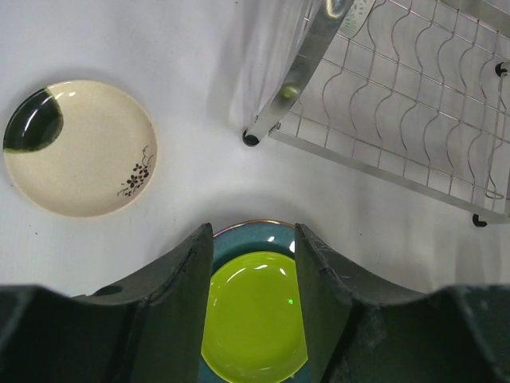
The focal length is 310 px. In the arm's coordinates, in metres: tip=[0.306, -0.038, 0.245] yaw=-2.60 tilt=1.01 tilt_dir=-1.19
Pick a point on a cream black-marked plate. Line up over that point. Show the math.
Cream black-marked plate: pixel (80, 148)
Where the gripper would land: (207, 230)
Error right in the picture ≈ -0.143 m
Error up in the picture ≈ 0.092 m
Picture right, in the arm's axes = (cos(yaw), sin(yaw)) = (cos(-2.60), sin(-2.60)) = (-0.857, -0.516)
Picture up, in the arm's axes = (-sin(yaw), cos(yaw)) = (0.516, -0.857)
Move = error right × picture right + error up × picture up = -0.143 × (-0.857, -0.516) + 0.092 × (0.516, -0.857) = (0.170, -0.005) m
New position = tip + move = (0.306, -0.038) + (0.170, -0.005) = (0.476, -0.043) m
Distance to move = √(0.170² + (-0.005)²) = 0.170 m
Already lined up (within 0.02 m)? 0.170 ≥ 0.02, so no
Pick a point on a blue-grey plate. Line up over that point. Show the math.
Blue-grey plate: pixel (264, 234)
Where the gripper would land: (207, 230)
Error right in the picture ≈ 0.066 m
Error up in the picture ≈ -0.006 m
Picture right, in the arm's axes = (cos(yaw), sin(yaw)) = (cos(-2.60), sin(-2.60)) = (-0.857, -0.516)
Picture up, in the arm's axes = (-sin(yaw), cos(yaw)) = (0.516, -0.857)
Move = error right × picture right + error up × picture up = 0.066 × (-0.857, -0.516) + (-0.006) × (0.516, -0.857) = (-0.060, -0.029) m
New position = tip + move = (0.306, -0.038) + (-0.060, -0.029) = (0.246, -0.067) m
Distance to move = √((-0.060)² + (-0.029)²) = 0.067 m
Already lined up (within 0.02 m)? 0.067 ≥ 0.02, so no
